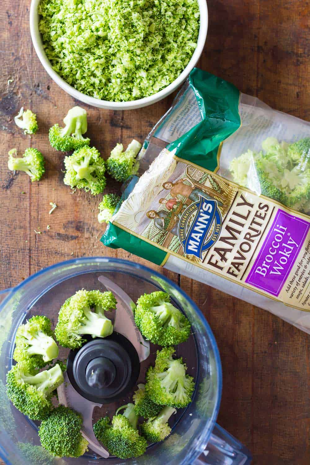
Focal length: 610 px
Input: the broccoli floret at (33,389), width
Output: Approximately 52 mm.
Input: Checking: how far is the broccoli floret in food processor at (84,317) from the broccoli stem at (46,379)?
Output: I'd say 65 mm.
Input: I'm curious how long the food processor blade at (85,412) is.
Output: Maybe 86 mm.
